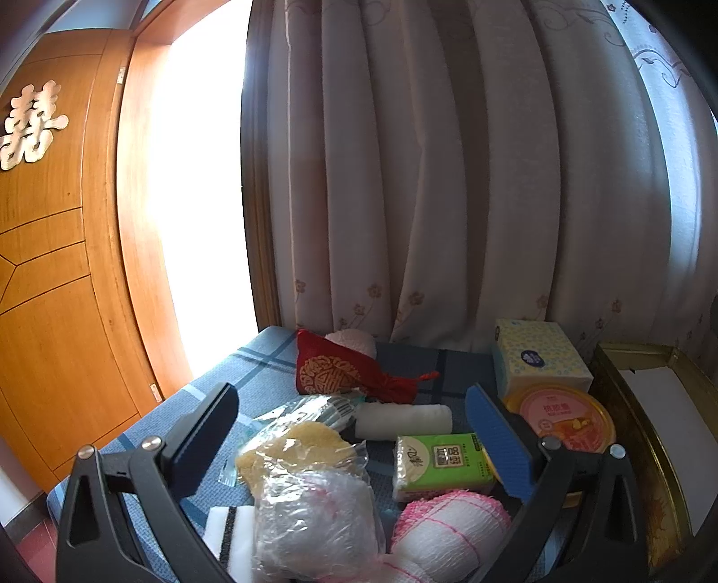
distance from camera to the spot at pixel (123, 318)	0.814 meters
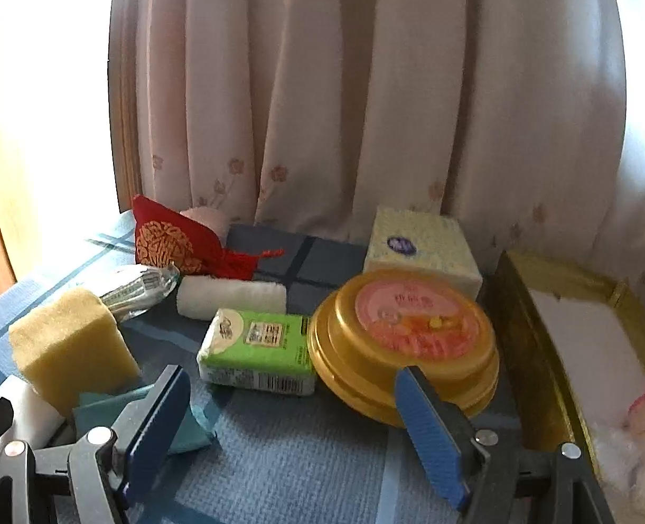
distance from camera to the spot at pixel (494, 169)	0.297 meters
